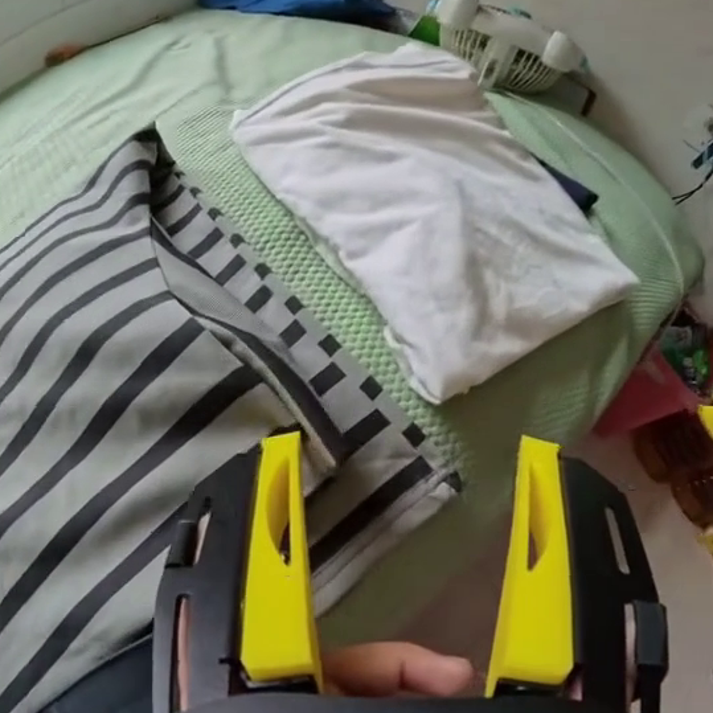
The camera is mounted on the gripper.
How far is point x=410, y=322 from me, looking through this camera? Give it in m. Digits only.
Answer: 0.232
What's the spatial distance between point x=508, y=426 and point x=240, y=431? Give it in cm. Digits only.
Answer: 19.3
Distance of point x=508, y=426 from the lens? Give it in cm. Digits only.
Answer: 26.4
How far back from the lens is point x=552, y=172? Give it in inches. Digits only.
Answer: 15.2
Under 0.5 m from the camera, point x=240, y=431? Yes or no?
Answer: Yes.
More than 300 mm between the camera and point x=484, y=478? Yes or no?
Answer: No.
